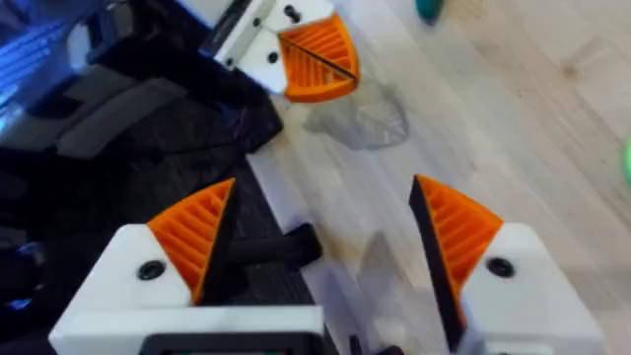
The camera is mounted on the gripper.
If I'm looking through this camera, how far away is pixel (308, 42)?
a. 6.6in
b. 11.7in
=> b
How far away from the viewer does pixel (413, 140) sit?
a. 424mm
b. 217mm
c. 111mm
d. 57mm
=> a
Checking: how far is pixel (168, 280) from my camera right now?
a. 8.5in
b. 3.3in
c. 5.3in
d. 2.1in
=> c
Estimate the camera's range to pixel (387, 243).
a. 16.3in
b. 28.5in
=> a
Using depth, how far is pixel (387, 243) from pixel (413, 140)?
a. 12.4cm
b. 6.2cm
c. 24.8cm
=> a
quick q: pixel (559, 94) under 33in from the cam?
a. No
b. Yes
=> b
